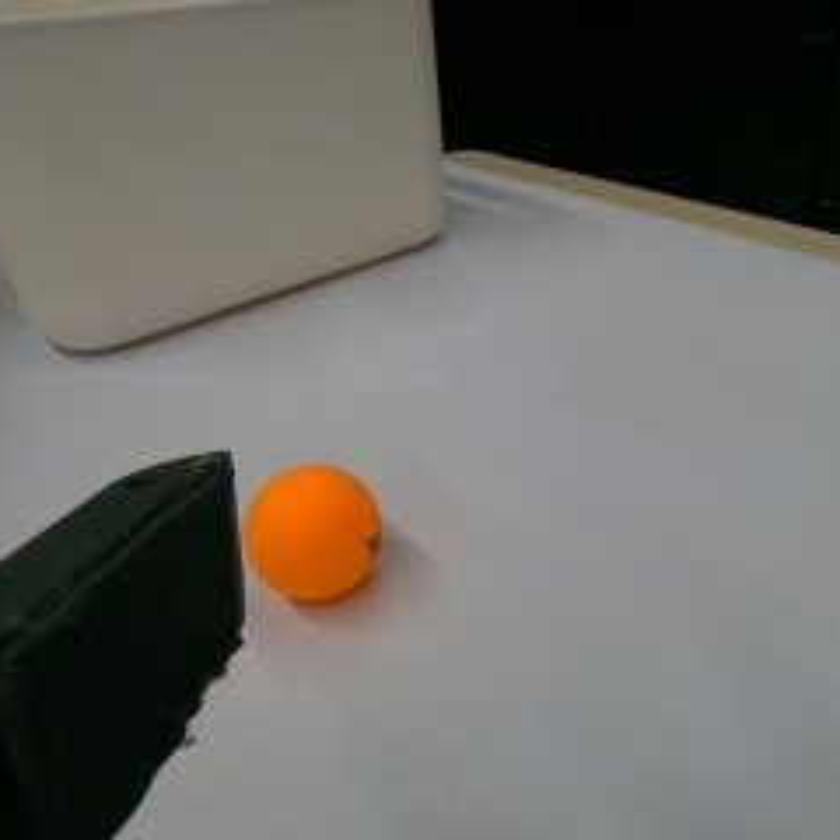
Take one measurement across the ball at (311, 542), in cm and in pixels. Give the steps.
Physical size ≈ 4.0 cm
Edges: (311, 463), (311, 603)
Size in pixels = 603 - 463 = 140 px
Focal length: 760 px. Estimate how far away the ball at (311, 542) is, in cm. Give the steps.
Distance from the camera = focal length · physical size / size in pixels = 760 · 4.0 / 140 = 21.7 cm
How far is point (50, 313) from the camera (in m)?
0.354
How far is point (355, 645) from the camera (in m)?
0.213
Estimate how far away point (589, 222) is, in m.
0.502
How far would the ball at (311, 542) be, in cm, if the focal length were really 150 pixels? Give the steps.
Distance from the camera = focal length · physical size / size in pixels = 150 · 4.0 / 140 = 4.3 cm
